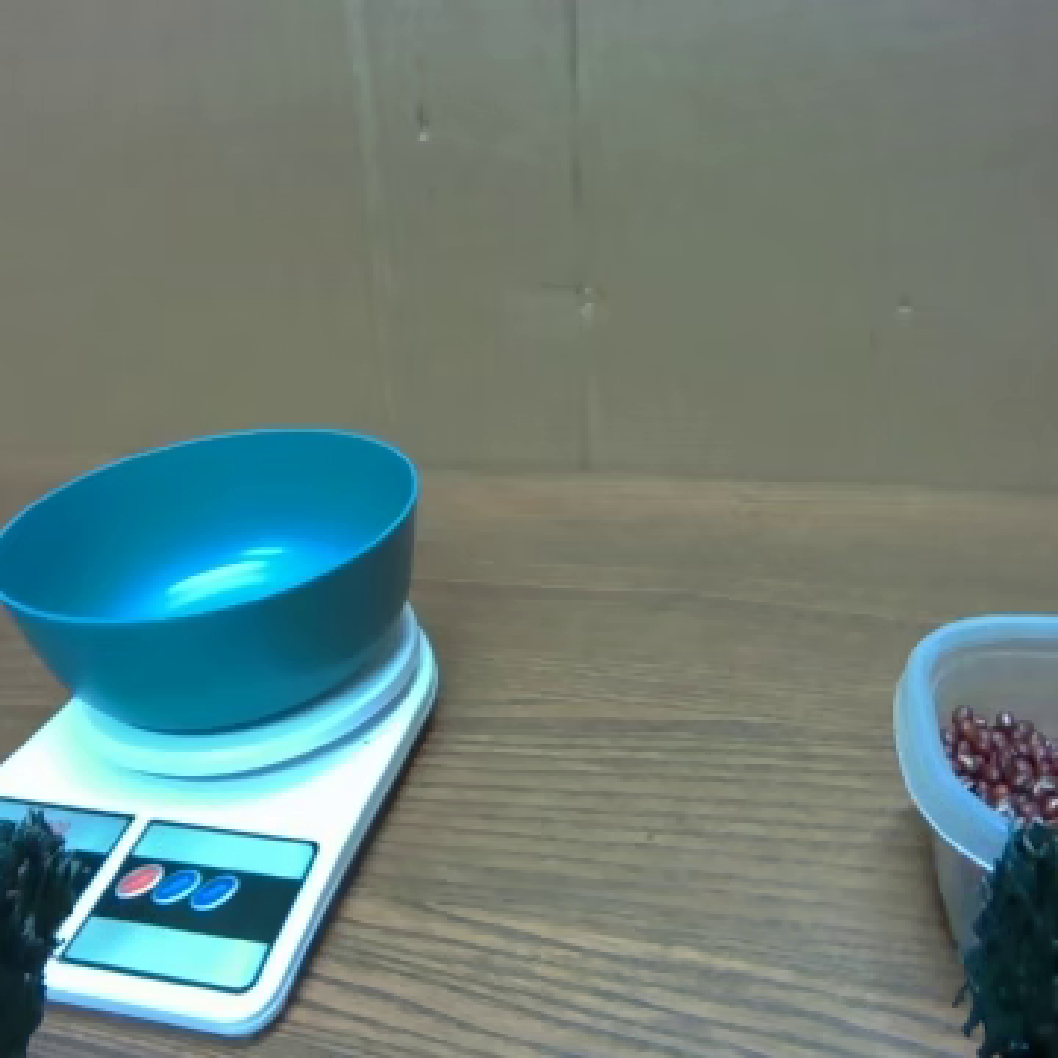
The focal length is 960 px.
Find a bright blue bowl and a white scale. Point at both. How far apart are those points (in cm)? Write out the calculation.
Bright blue bowl: pixel (198, 574), depth ≈ 45.0 cm
White scale: pixel (224, 821), depth ≈ 33.6 cm
Offset across the image ≈ 9.5 cm
Depth offset = 45.0 − 33.6 = 11.4 cm
Straight-line distance = √(offset across the image² + depth offset²) = √(9.5² + 11.4²) = 14.8 cm
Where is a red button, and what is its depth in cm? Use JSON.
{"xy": [145, 877], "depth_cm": 31.8}
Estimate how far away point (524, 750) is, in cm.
39.3
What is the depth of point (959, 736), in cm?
31.7
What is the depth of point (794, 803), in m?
0.354
